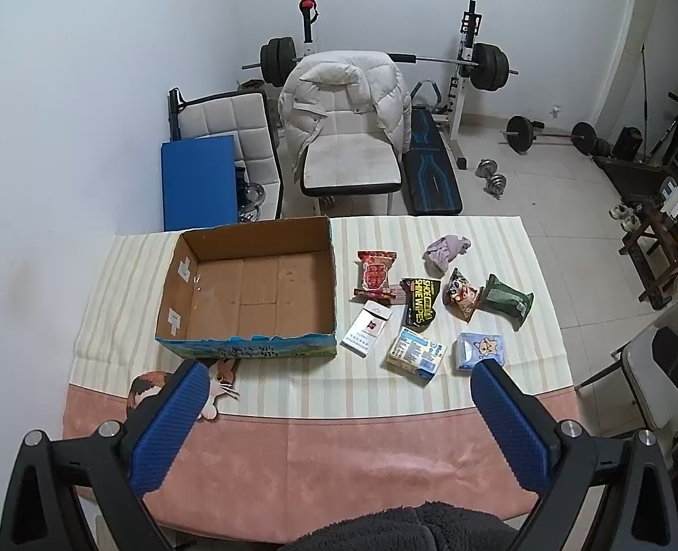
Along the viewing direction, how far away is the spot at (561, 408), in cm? 50.0
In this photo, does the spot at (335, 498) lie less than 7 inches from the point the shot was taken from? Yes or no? no
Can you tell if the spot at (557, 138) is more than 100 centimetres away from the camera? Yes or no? yes
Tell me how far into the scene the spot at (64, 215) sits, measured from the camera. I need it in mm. 570
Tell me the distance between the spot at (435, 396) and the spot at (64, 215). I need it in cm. 94.5
